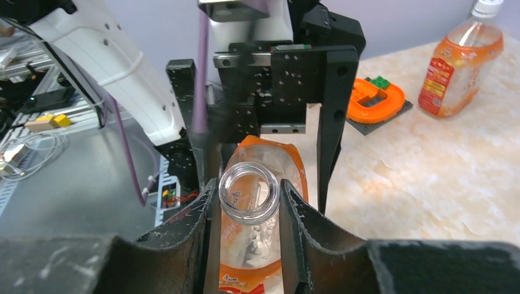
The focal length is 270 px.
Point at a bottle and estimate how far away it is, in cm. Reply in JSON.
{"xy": [468, 50], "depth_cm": 40.3}
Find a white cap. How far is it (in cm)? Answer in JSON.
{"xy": [486, 12], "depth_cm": 38.0}
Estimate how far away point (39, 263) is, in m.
0.032
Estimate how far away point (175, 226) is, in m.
0.082
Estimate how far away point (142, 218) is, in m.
0.478
